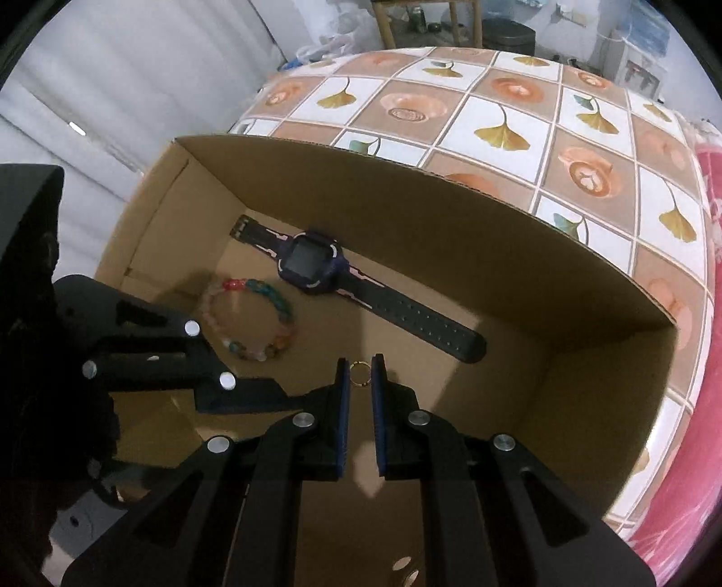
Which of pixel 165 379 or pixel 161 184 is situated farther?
pixel 161 184

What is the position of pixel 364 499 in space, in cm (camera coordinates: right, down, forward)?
(0.5, 13.9, 15.6)

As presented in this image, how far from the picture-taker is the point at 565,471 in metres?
0.069

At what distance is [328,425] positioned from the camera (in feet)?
0.258

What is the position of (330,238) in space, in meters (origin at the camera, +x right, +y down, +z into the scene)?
(-0.019, -0.044, 0.197)

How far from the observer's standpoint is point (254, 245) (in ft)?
0.756

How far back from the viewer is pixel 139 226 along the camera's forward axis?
157mm

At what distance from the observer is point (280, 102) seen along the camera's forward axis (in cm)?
29.6

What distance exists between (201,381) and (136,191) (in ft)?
0.509

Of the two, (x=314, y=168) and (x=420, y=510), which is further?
(x=420, y=510)

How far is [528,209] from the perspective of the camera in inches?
6.88

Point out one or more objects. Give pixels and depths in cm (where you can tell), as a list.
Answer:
- white curtain (113, 90)
- dark purple smartwatch (312, 264): 19.5 cm
- open cardboard box (451, 225): 9.8 cm

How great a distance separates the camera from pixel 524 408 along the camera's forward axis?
0.143 metres

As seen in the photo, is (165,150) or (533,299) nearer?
(533,299)

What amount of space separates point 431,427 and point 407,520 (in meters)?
0.136

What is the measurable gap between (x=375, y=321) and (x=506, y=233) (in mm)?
117

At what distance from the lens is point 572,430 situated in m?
0.082

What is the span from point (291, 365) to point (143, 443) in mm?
141
